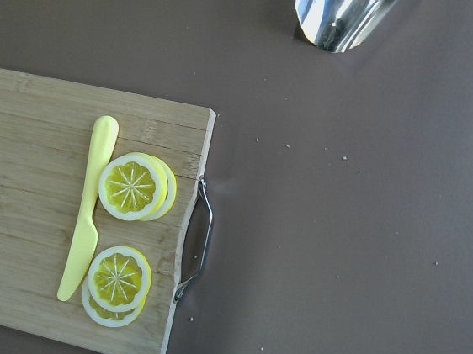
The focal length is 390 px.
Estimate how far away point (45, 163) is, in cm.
36.2
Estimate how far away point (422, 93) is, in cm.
34.4
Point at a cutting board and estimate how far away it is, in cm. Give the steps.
Position in the image: (49, 115)
Edges: (59, 341), (108, 89)
Size in pixels = √((108 - 59)² + (341 - 89)²) = 257 px
Actual size ≈ 23.7 cm
Depth = focal length × actual size / size in pixels = 390 × 23.7 / 257 = 36.0 cm
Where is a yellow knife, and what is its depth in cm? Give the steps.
Position in the image: (105, 126)
Edges: (71, 295), (109, 116)
Size in pixels = √((109 - 71)² + (295 - 116)²) = 183 px
Actual size ≈ 16.7 cm
Depth = focal length × actual size / size in pixels = 390 × 16.7 / 183 = 35.6 cm
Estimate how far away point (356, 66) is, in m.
0.35
